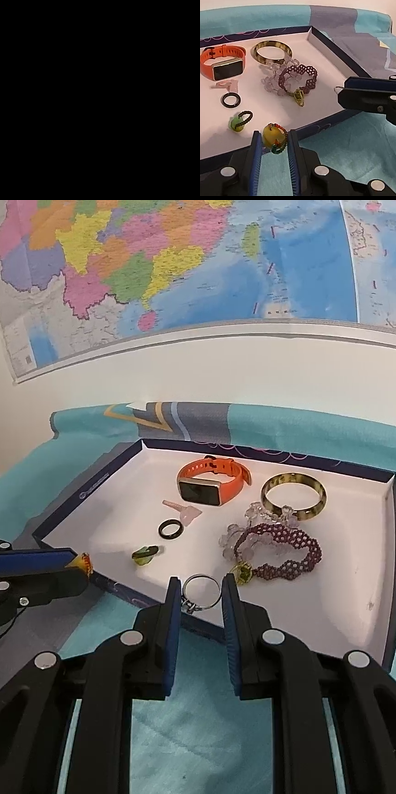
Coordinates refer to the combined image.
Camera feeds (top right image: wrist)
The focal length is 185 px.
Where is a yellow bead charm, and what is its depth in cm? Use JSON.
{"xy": [271, 137], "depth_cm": 12.2}
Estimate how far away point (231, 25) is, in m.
0.334
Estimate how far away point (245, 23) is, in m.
0.344
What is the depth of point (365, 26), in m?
0.491
